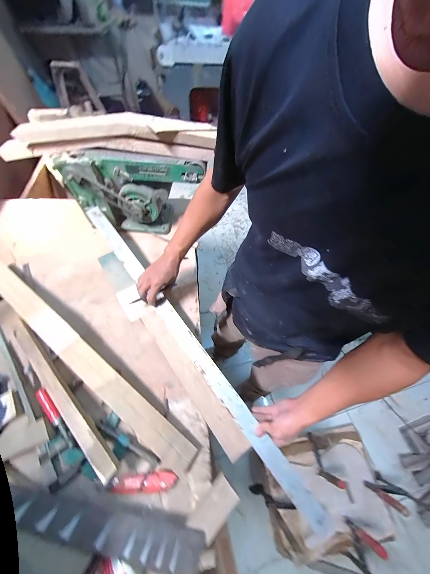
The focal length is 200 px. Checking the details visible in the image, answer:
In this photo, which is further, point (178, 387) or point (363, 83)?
point (178, 387)

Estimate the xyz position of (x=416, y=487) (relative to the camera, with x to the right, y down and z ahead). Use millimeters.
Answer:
(959, 953, 957)

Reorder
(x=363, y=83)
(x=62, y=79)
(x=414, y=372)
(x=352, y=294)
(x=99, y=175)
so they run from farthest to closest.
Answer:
1. (x=62, y=79)
2. (x=99, y=175)
3. (x=414, y=372)
4. (x=352, y=294)
5. (x=363, y=83)

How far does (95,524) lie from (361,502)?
1.113 metres

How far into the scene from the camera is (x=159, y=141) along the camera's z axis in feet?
1.801

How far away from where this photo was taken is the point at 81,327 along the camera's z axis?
0.581 meters

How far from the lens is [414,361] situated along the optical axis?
12.15 inches

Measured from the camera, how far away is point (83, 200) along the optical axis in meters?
0.671

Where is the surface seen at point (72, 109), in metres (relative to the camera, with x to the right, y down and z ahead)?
(-0.876, -1.092, 1.235)

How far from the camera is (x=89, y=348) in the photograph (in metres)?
0.508

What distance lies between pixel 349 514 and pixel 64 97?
114.37 inches

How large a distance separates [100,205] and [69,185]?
0.093 meters

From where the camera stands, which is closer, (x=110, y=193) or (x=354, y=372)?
(x=354, y=372)

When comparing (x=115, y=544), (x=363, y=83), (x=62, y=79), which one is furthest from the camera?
(x=62, y=79)

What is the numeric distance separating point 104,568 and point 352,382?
544 millimetres

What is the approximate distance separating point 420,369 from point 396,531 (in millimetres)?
1124

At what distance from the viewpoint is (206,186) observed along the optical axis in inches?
17.05

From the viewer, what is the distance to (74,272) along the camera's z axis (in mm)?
673

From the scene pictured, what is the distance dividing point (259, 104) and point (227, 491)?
63.6 cm

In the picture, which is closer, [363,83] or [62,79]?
[363,83]

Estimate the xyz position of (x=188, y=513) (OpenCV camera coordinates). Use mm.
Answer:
(-56, 474, 420)

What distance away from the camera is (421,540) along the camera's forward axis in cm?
88.5

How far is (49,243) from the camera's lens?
72.2 cm
